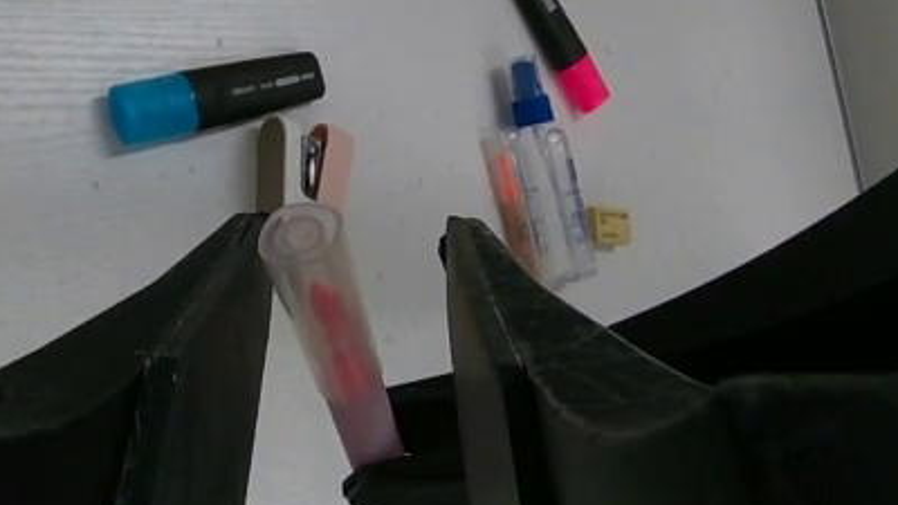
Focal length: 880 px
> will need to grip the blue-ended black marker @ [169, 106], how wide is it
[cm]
2.5 centimetres
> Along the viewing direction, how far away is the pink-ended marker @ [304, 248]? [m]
0.139 metres
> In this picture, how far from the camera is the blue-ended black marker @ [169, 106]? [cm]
36.6 centimetres
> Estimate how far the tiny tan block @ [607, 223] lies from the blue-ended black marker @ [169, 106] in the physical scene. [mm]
290 millimetres
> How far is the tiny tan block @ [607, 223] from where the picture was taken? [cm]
53.7 centimetres
